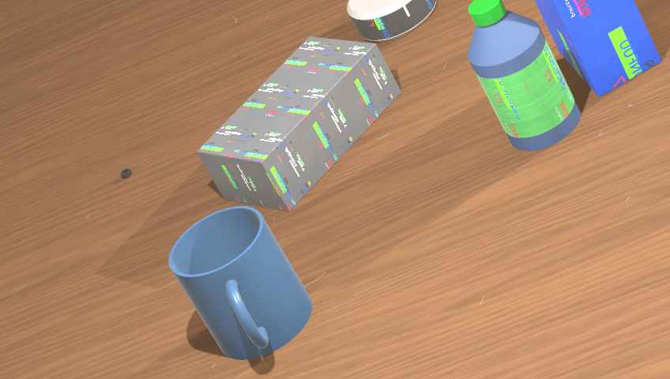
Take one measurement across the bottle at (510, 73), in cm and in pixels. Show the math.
Real size ≈ 6.5 cm
Edges: (483, 87), (552, 53)
Size in the image = sqrt((552 - 483)^2 + (87 - 53)^2) = 77 px
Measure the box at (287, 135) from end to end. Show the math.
Real size ≈ 20.1 cm
Edges: (225, 199), (376, 45)
Size in the image = sqrt((376 - 225)^2 + (199 - 45)^2) = 216 px
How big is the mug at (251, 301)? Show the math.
Real size ≈ 13.1 cm
Edges: (202, 218), (279, 348)
Size in the image = sqrt((279 - 202)^2 + (348 - 218)^2) = 151 px
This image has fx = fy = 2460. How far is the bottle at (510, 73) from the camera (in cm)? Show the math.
Distance = focal length * real size / size in the image = 2460 * 6.5 / 77 = 207.7 cm
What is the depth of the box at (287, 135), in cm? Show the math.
Distance = focal length * real size / size in the image = 2460 * 20.1 / 216 = 228.9 cm
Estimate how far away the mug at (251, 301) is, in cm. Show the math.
Distance = focal length * real size / size in the image = 2460 * 13.1 / 151 = 213.4 cm
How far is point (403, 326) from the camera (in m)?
2.02
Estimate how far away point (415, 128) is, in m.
2.25
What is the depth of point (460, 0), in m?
2.40
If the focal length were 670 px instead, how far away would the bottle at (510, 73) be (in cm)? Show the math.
Distance = focal length * real size / size in the image = 670 * 6.5 / 77 = 56.6 cm
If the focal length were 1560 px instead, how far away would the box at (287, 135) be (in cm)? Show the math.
Distance = focal length * real size / size in the image = 1560 * 20.1 / 216 = 145.2 cm
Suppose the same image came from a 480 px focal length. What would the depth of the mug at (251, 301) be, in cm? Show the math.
Distance = focal length * real size / size in the image = 480 * 13.1 / 151 = 41.6 cm
